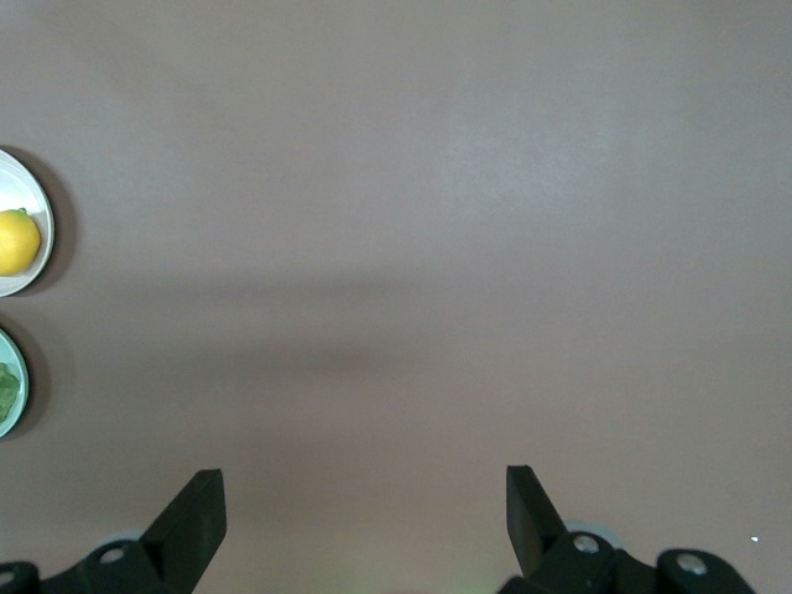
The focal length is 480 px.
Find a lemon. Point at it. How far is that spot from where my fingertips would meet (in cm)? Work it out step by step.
Where the fingertips would meet: pixel (367, 473), depth ≈ 16.4 cm
Lemon: pixel (20, 240), depth ≈ 58.1 cm
Forward = object depth − fingertip depth = 58.1 − 16.4 = 41.7 cm
Right of the fingertips ≈ -45.3 cm
Down from the fingertips ≈ -13.1 cm
Distance = √(forward² + right² + down²) = √(41.7² + (-45.3)² + (-13.1)²) = 62.9 cm
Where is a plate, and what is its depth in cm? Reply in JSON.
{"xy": [20, 191], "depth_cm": 60.9}
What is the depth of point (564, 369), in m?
0.626
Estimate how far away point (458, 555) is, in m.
0.680
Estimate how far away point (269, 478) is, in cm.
67.5
